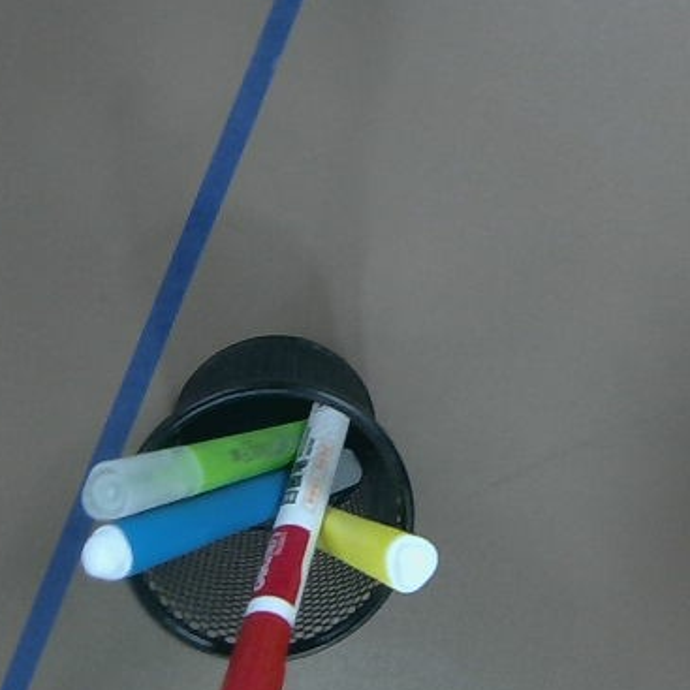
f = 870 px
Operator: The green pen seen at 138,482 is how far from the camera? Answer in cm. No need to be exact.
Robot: Close to 24 cm.
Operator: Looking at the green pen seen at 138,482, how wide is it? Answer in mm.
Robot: 14 mm
